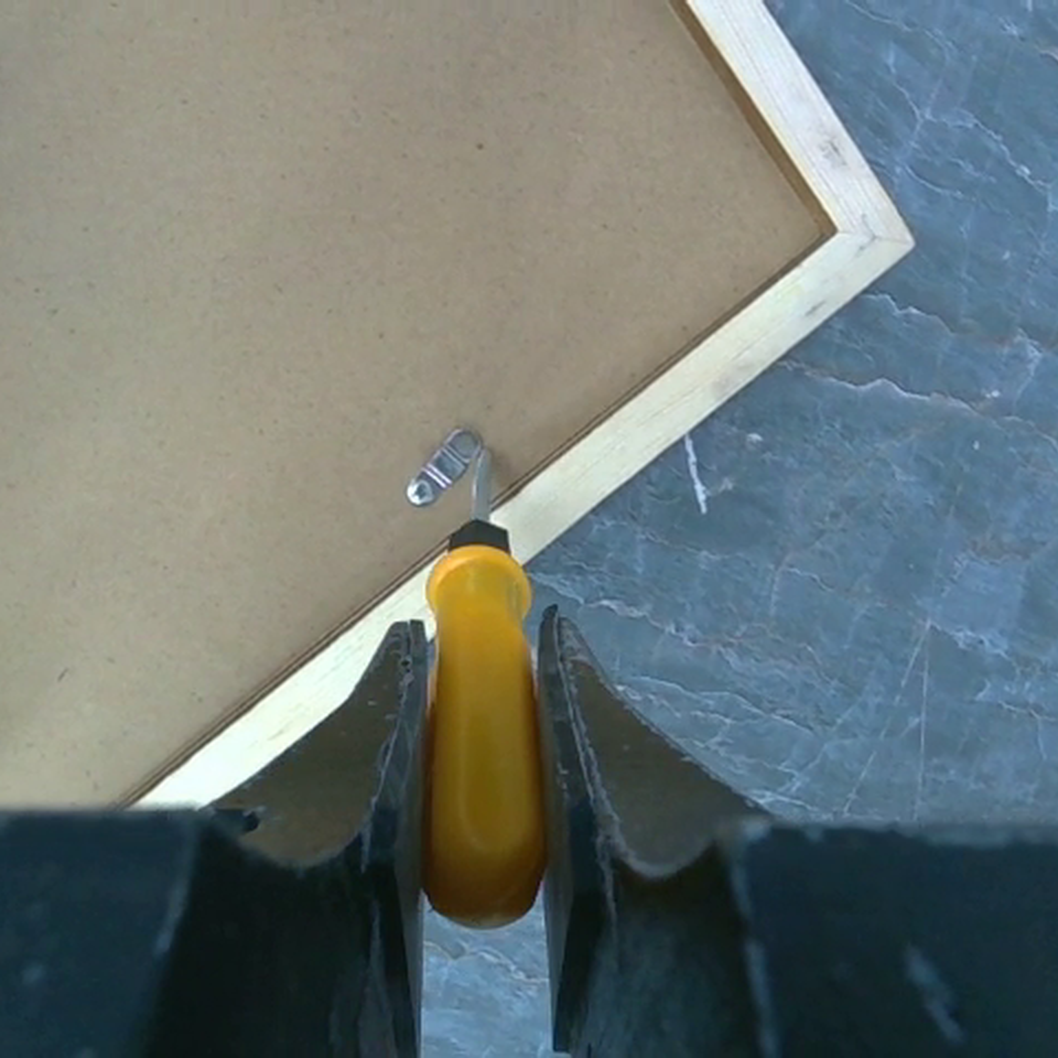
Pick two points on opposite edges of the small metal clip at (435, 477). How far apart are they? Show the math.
True size ≈ 2.4 cm
Edges: (413, 503), (475, 432)
Apparent size = √((475 - 413)² + (503 - 432)²) = 94 px
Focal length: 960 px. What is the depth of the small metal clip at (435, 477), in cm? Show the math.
Distance from the camera = focal length · true size / apparent size = 960 · 2.4 / 94 = 24.5 cm
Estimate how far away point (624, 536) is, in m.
0.254
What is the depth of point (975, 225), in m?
0.252
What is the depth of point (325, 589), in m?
0.240
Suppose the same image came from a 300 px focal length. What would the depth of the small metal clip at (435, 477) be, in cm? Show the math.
Distance from the camera = focal length · true size / apparent size = 300 · 2.4 / 94 = 7.7 cm
